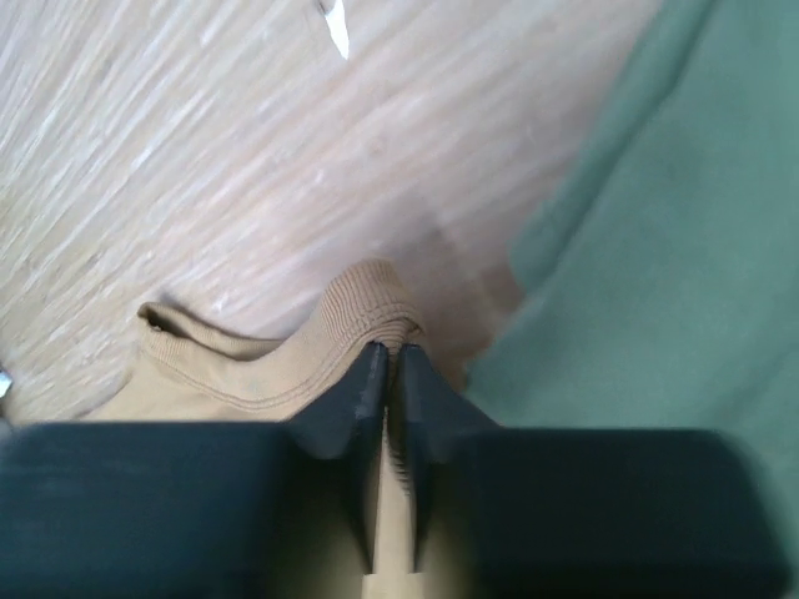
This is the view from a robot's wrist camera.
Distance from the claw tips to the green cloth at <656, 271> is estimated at seventy-six millimetres.
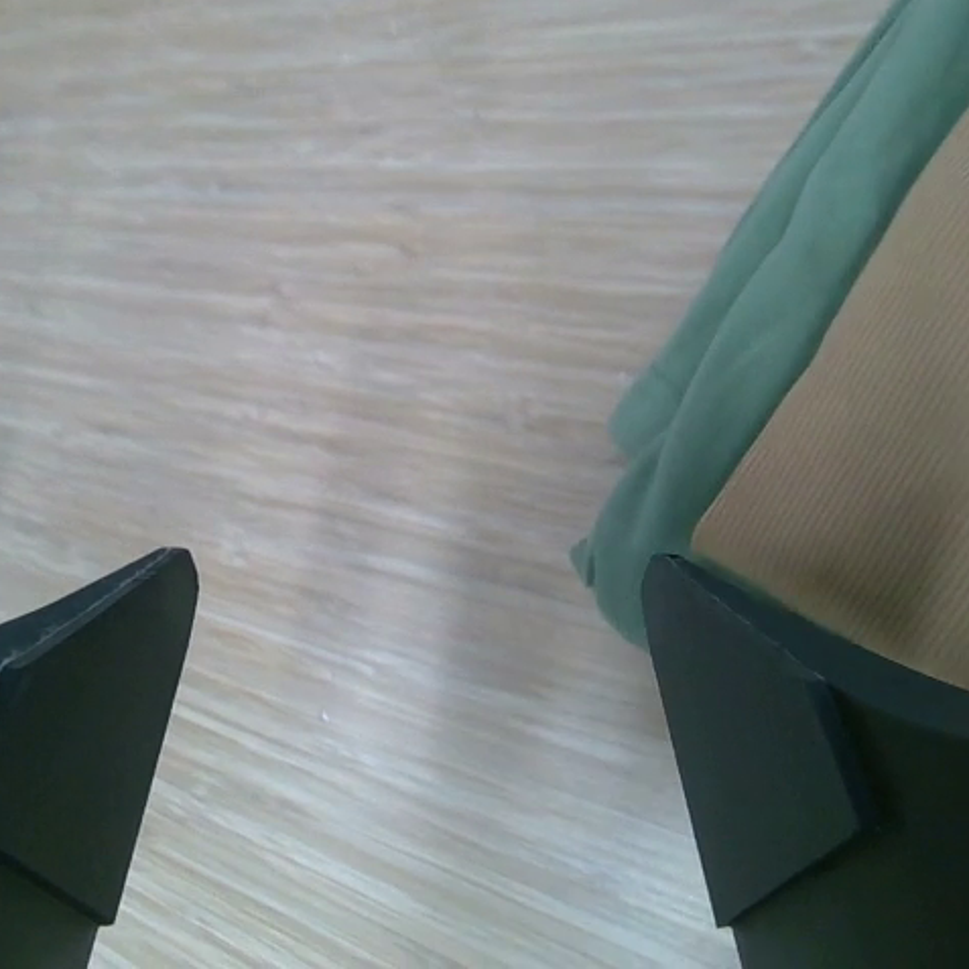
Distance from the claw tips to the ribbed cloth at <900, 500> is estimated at eighty-seven millimetres.
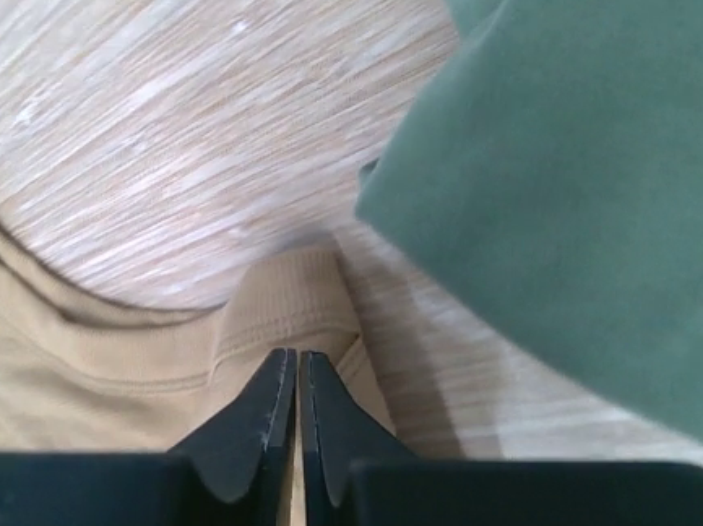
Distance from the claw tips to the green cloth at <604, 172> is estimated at eighty millimetres.
